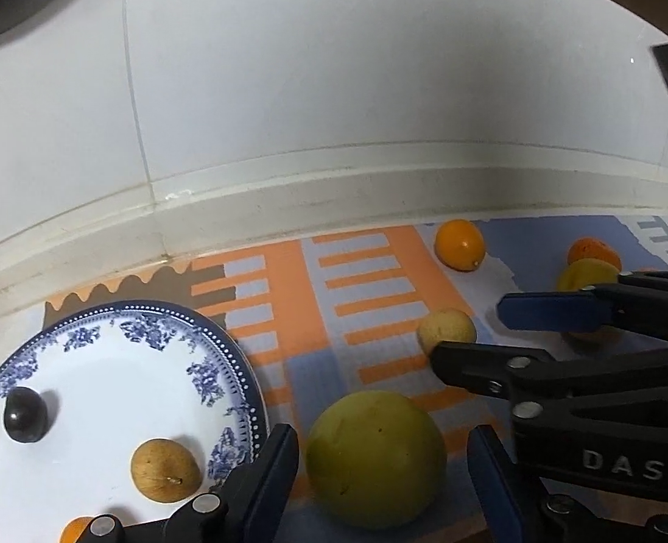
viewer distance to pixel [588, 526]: 0.05 metres.
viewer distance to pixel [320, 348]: 0.19 metres.
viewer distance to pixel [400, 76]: 0.26 metres.
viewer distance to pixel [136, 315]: 0.21 metres.
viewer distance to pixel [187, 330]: 0.19 metres.
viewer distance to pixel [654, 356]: 0.07 metres.
